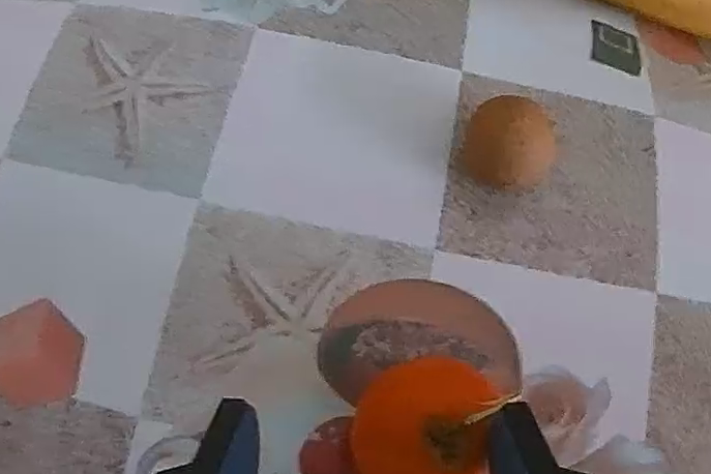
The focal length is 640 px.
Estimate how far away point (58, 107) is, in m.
0.180
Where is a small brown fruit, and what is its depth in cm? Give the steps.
Pixel: (508, 147)
Edges: (499, 188), (522, 96)
Apparent span = √((522 - 499)² + (188 - 96)²) = 95 px
True span ≈ 2.6 cm
Distance = focal length × true span / apparent span = 640 × 2.6 / 95 = 17.5 cm
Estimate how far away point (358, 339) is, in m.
0.163
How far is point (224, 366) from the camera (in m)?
0.158
